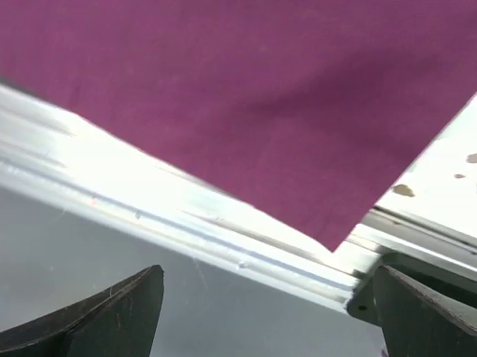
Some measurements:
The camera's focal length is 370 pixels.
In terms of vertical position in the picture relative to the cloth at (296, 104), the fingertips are further down.
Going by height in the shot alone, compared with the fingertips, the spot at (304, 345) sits lower.
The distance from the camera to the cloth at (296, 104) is 0.19 m.
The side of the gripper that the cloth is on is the right.
